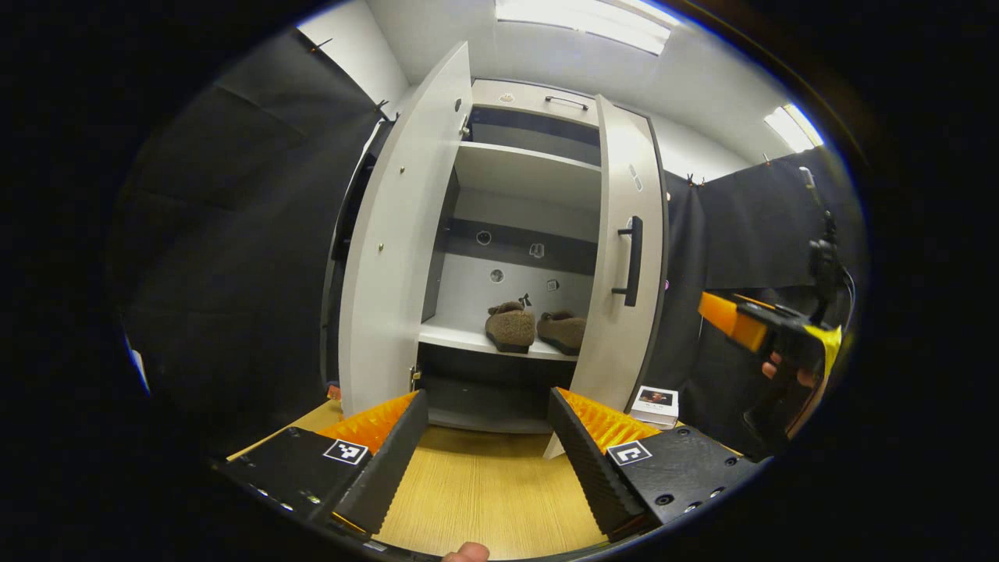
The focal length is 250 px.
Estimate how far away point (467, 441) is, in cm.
49.3
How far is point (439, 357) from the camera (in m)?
0.687
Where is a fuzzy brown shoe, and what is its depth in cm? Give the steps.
Position in the image: (511, 321)
Endpoints: (485, 327), (533, 327)
Size in the image = 533 − 485 = 48 px
Real size ≈ 9.0 cm
Distance from the camera = focal length × real size ÷ size in the image = 250 × 9.0 ÷ 48 = 46.9 cm
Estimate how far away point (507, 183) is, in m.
0.625
